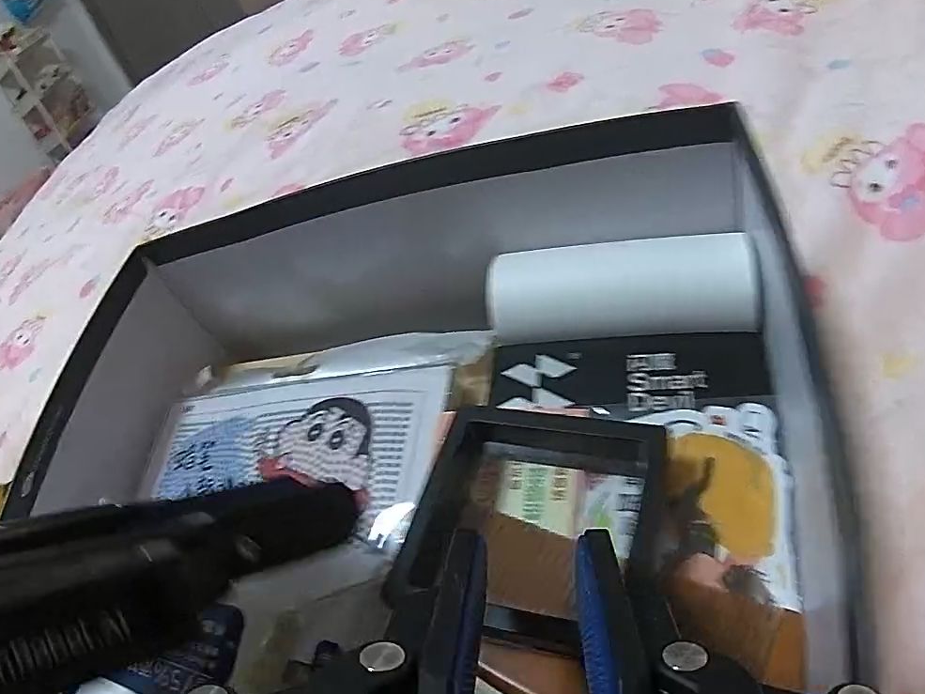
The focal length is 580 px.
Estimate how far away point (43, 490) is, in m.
0.187
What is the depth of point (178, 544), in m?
0.092
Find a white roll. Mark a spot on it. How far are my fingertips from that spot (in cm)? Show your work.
Where the fingertips would meet: at (531, 554), depth ≈ 12.9 cm
White roll: at (671, 285), depth ≈ 20.0 cm
Ahead = object depth - fingertip depth = 20.0 - 12.9 = 7.1 cm
Right of the fingertips ≈ 5.1 cm
Down from the fingertips ≈ -7.6 cm
Total distance = √(ahead² + right² + down²) = √(7.1² + 5.1² + (-7.6)²) = 11.6 cm
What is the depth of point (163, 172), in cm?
58.0
